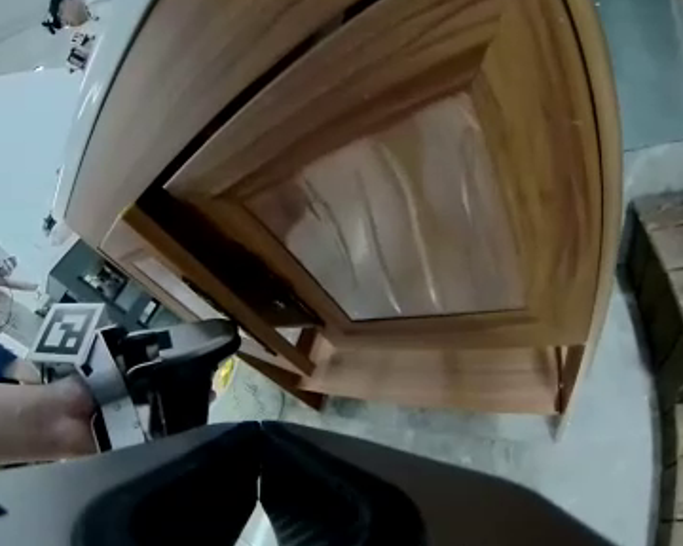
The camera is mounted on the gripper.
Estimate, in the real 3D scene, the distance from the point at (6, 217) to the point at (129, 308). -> 2772 mm
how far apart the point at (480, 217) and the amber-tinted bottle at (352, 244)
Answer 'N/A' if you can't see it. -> N/A
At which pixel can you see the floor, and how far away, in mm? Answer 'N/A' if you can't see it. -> (496, 442), 516 mm
